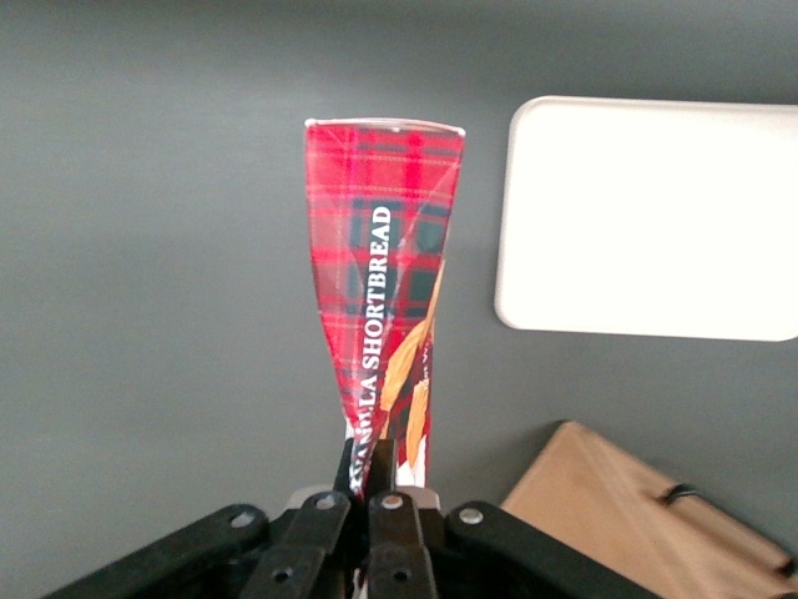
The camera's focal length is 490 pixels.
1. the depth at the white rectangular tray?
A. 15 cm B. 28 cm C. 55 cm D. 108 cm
C
